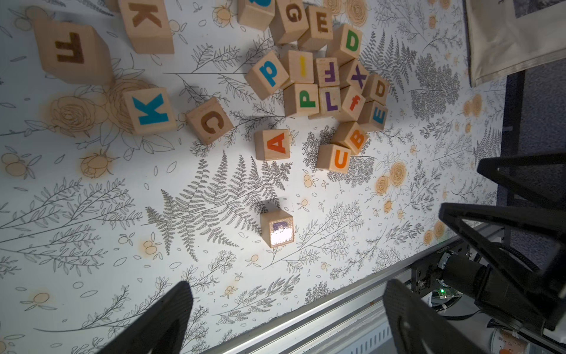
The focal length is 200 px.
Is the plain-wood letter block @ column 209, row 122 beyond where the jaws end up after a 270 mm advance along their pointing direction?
no

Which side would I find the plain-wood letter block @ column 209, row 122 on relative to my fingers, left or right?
left

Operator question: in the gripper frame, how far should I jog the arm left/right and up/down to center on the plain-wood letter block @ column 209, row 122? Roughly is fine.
67 mm to the left, 48 mm up

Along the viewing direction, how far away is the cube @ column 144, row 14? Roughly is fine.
148 mm

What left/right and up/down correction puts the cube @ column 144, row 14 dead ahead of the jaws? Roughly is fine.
106 mm to the left, 122 mm up

